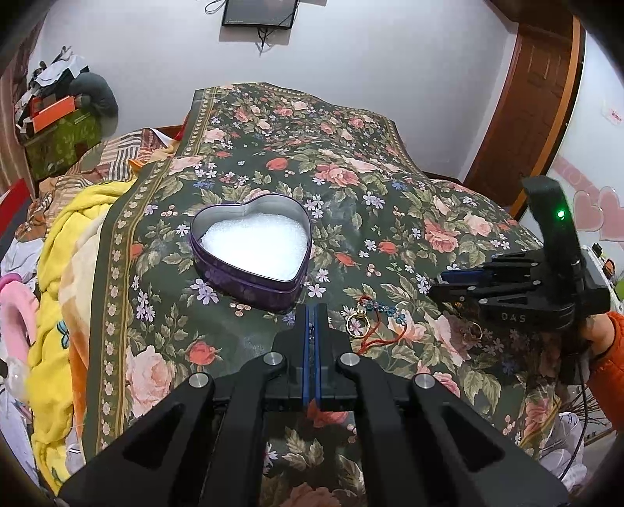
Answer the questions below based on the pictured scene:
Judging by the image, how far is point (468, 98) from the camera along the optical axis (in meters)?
1.428

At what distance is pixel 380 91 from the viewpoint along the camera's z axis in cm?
136.1

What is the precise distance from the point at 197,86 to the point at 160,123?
13.56 inches

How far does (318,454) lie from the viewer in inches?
4.01

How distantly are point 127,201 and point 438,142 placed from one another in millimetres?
2226

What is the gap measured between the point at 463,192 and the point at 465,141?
2085mm

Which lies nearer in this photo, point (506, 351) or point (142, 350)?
point (142, 350)

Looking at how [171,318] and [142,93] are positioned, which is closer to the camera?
[171,318]

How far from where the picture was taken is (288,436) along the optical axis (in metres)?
0.107

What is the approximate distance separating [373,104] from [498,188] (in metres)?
1.262

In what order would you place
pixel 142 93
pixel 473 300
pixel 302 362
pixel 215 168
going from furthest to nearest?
pixel 142 93, pixel 215 168, pixel 473 300, pixel 302 362

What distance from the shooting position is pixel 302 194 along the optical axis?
26.4 centimetres

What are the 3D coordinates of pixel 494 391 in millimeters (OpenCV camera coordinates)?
(152, 118, 131)

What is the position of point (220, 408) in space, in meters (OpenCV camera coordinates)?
(-0.030, 0.051, 0.061)

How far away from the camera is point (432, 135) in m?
1.699

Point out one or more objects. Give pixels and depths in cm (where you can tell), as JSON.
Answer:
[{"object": "open heart-shaped purple tin", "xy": [250, 250], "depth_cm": 18.0}, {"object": "gold ring", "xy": [357, 326]}, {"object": "wooden door", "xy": [538, 98]}, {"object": "floral bedspread", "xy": [390, 203], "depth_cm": 28.9}]

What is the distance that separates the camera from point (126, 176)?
1.990 feet

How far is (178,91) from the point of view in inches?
41.67
